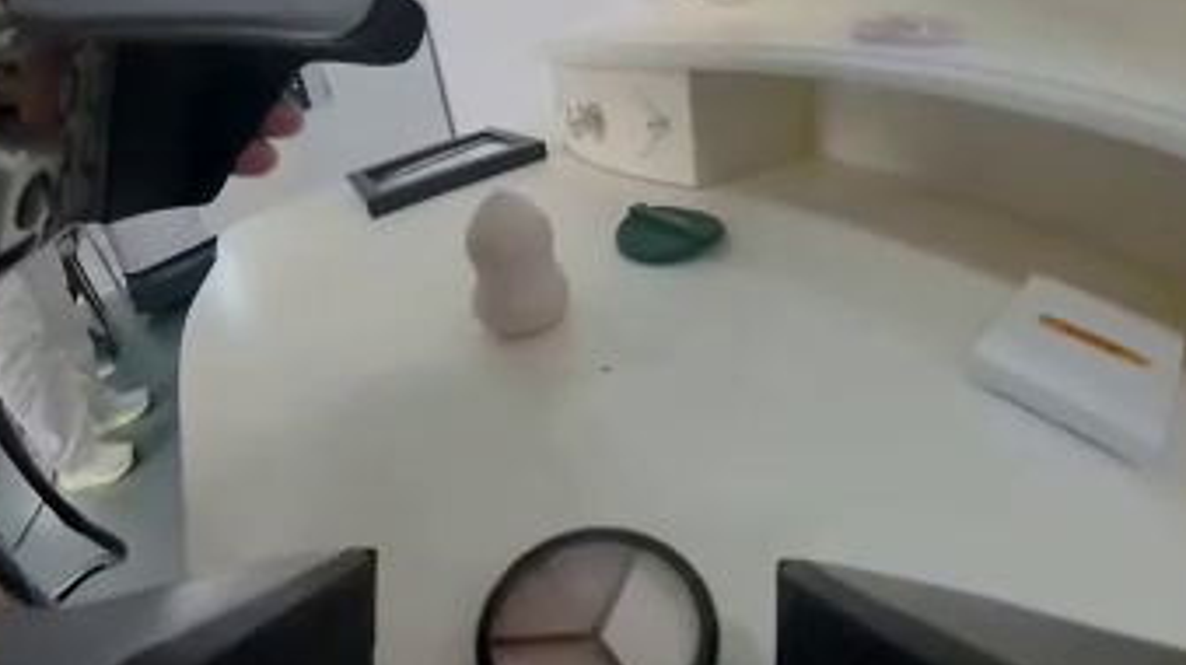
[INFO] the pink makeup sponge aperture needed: 0.035 m
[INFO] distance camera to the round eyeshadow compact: 0.097 m
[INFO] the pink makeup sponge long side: 0.060 m
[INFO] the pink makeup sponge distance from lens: 0.201 m
